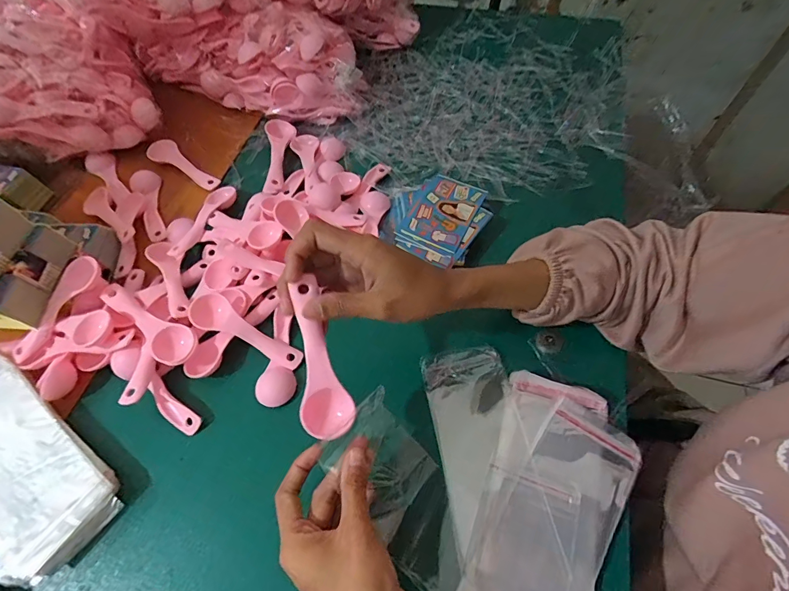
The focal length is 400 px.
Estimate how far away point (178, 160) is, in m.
0.496
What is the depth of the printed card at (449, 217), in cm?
42.9
